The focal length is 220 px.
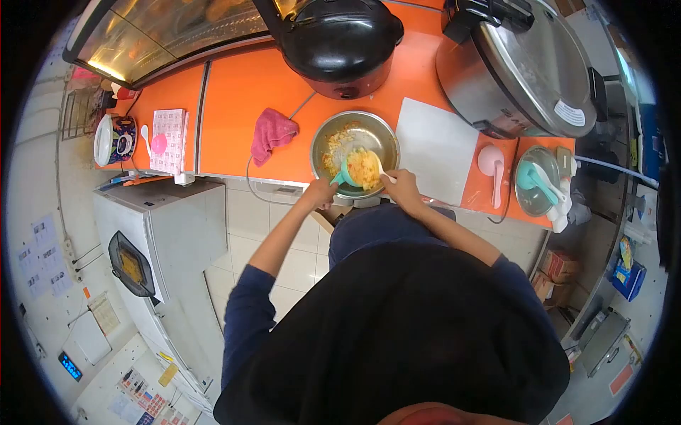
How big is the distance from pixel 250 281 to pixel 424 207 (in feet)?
1.20

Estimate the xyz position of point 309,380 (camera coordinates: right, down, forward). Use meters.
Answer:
(-0.043, 0.229, 0.241)

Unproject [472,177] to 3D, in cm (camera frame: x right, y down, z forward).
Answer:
(40.8, -12.8, 58.0)

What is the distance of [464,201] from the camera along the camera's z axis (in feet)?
1.98

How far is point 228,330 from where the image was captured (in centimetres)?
28.7

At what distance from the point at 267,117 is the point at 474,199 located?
709 millimetres

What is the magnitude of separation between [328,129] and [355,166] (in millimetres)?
128

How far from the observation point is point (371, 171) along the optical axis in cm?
58.2

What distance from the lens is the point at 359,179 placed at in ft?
1.90

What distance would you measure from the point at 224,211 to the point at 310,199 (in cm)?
146.2

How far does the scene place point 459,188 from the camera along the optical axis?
59.5cm

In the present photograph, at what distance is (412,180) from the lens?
1.460 feet

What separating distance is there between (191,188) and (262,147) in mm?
1152

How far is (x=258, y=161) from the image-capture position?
65.0cm

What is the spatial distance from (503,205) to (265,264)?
0.75 meters

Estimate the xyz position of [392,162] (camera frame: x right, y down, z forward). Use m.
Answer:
(0.138, -0.150, 0.562)

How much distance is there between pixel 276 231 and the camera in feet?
1.36

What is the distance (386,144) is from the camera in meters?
0.57
